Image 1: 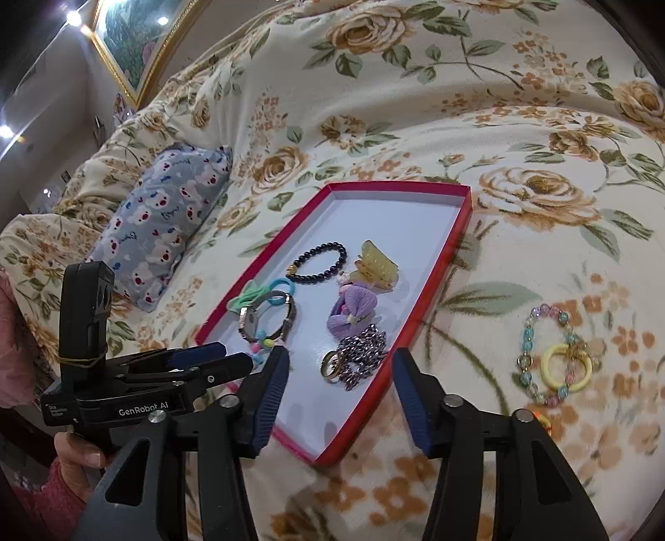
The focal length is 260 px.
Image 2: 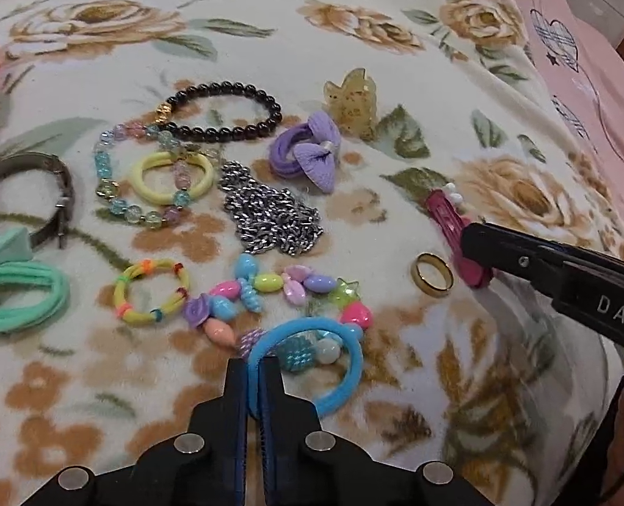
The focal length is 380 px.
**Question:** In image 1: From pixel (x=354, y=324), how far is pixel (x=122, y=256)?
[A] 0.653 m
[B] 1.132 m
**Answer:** [A]

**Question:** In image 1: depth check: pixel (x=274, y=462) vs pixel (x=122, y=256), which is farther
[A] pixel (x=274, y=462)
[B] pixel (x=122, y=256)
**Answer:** [B]

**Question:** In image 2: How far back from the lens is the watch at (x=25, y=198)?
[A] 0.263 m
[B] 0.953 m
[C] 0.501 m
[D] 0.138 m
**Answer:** [D]

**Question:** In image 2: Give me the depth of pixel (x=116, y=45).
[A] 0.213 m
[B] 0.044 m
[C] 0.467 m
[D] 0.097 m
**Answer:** [A]

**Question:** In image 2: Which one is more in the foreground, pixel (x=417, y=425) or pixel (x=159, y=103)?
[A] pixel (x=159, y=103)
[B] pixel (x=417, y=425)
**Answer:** [B]

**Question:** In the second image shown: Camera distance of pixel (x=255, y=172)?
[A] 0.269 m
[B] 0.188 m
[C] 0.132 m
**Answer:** [B]

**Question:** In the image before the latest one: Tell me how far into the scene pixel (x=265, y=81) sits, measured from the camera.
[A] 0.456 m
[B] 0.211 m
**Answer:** [A]

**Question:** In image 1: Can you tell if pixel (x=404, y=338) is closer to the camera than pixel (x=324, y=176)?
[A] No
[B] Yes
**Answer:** [B]

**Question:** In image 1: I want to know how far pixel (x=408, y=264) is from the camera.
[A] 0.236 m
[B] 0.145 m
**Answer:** [A]

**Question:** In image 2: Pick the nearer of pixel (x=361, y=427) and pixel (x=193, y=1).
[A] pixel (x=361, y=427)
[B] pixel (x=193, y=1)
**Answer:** [A]

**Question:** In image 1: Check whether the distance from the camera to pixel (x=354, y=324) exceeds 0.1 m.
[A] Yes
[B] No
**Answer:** [A]

